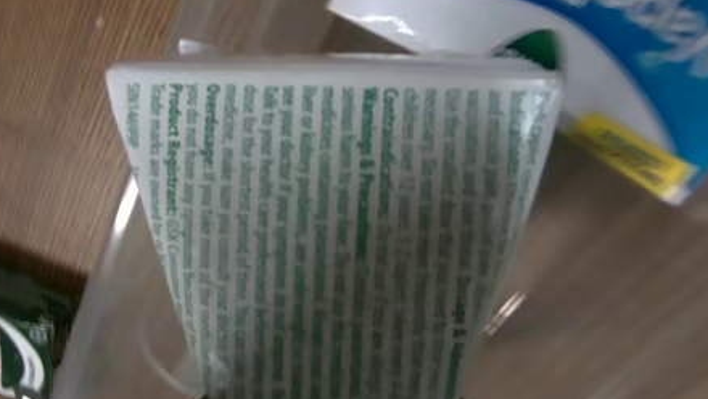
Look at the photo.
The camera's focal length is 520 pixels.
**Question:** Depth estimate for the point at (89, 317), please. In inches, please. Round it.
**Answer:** 10 inches

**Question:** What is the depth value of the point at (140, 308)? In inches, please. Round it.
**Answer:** 10 inches

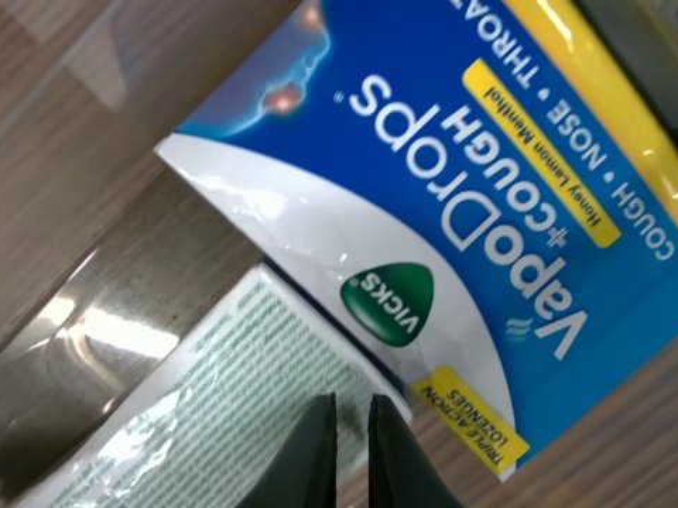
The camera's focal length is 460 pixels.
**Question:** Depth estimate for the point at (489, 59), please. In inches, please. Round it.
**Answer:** 3 inches

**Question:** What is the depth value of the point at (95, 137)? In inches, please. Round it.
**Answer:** 5 inches

